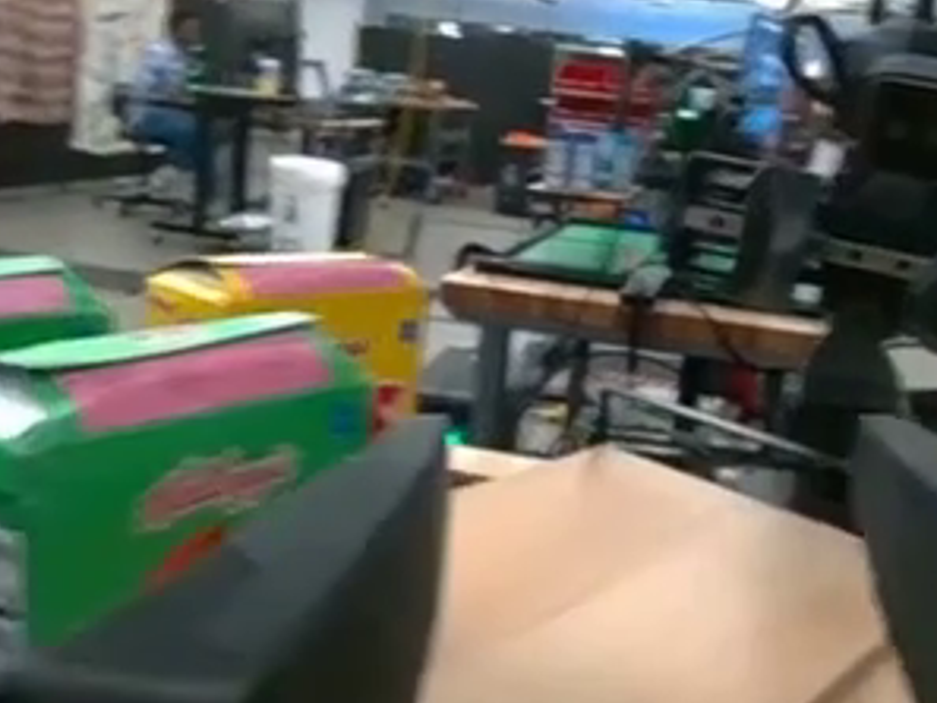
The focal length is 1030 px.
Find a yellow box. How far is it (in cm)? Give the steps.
Location: (354, 291)
Endpoints: (191, 259), (421, 354)
Span in pixels = √((421 - 191)² + (354 - 259)²) = 249 px
Actual span ≈ 7.8 cm
Depth = focal length · actual span / span in pixels = 1030 · 7.8 / 249 = 32.3 cm
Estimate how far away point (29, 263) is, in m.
0.253
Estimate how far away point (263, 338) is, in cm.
20.7
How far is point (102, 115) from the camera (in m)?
5.119
